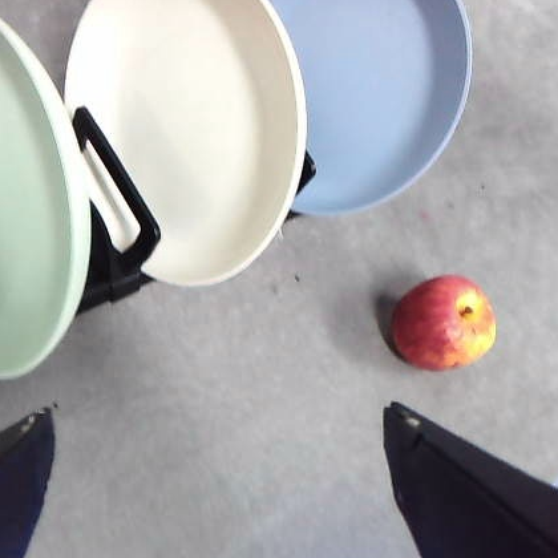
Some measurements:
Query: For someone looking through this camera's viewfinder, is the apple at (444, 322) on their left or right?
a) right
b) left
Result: a) right
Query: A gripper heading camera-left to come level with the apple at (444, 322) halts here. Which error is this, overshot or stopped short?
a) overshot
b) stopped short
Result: a) overshot
